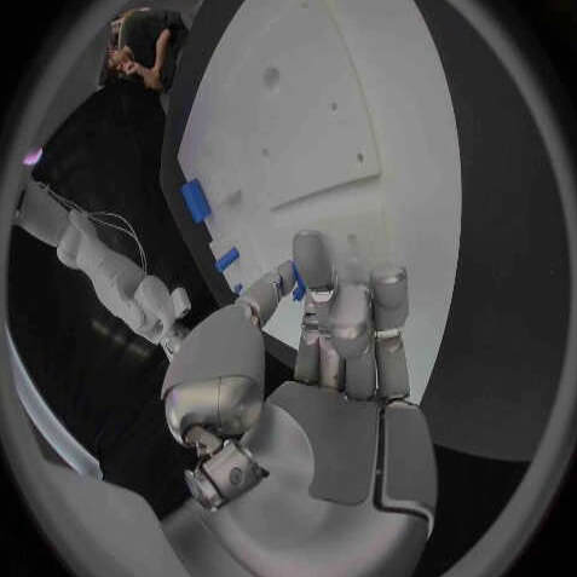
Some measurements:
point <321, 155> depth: 10 cm
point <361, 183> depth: 10 cm
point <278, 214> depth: 17 cm
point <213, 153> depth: 15 cm
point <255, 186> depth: 16 cm
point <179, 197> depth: 38 cm
